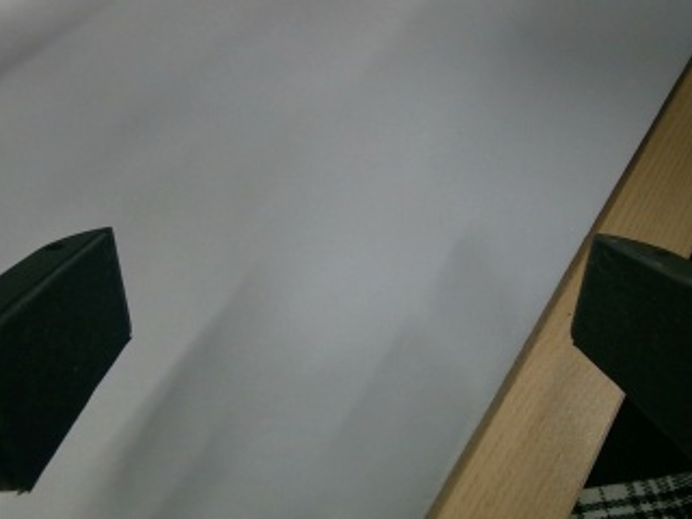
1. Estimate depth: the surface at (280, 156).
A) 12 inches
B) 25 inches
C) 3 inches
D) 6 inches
D
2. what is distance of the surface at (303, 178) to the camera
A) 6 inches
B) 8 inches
A
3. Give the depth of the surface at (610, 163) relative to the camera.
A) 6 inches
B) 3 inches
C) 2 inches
A
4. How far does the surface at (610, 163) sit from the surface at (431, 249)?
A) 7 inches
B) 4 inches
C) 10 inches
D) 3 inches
D
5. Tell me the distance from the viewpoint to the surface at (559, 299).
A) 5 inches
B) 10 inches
A
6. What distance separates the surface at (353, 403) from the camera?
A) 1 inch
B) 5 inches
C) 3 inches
B
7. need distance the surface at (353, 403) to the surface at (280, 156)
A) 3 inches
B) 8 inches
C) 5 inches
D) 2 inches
A
